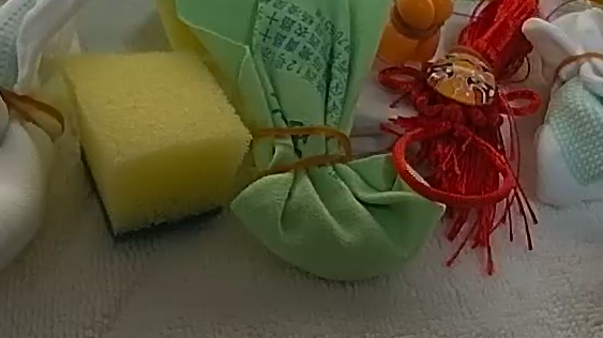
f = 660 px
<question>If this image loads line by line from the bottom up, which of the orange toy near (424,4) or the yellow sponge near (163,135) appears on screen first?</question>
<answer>the yellow sponge</answer>
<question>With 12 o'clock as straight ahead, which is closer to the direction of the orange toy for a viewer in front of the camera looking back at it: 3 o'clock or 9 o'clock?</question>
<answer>9 o'clock</answer>
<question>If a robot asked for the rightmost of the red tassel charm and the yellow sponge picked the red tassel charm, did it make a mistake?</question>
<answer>no</answer>
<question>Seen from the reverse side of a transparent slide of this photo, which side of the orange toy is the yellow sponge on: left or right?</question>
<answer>right</answer>
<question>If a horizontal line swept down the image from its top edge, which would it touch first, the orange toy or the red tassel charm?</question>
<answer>the orange toy</answer>
